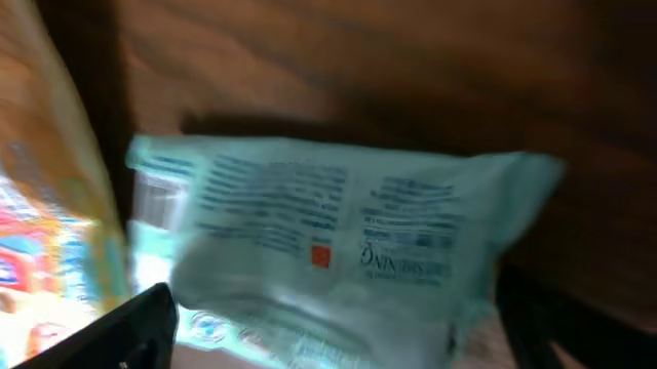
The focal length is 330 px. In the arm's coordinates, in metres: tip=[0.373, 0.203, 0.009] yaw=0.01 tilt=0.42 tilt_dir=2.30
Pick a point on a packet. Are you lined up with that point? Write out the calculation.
Packet: pixel (339, 236)
Where the gripper would land: (324, 305)
Error right in the picture ≈ 0.005 m
Error up in the picture ≈ 0.022 m
Picture right, in the arm's axes = (cos(yaw), sin(yaw)) = (cos(0.01), sin(0.01)) = (1.000, 0.010)
Picture up, in the arm's axes = (-sin(yaw), cos(yaw)) = (-0.010, 1.000)
Move = error right × picture right + error up × picture up = 0.005 × (1.000, 0.010) + 0.022 × (-0.010, 1.000) = (0.005, 0.022) m
Goal = tip + move = (0.373, 0.203) + (0.005, 0.022) = (0.378, 0.225) m
Distance to move = √(0.005² + 0.022²) = 0.023 m
Lined up (within 0.02 m)? 0.023 ≥ 0.02, so no
